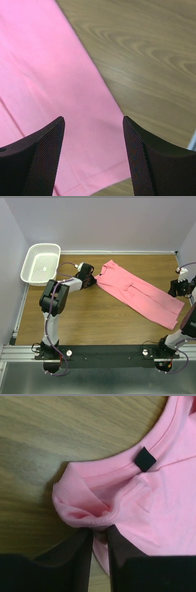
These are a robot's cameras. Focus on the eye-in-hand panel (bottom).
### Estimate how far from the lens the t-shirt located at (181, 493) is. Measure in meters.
0.201 meters

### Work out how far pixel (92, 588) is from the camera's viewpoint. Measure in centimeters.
16.9 centimeters

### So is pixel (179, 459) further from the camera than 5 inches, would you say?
Yes

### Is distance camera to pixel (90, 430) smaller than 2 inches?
No

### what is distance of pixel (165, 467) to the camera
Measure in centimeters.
17.9 centimeters

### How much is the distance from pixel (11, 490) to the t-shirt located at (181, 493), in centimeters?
16.8 centimeters

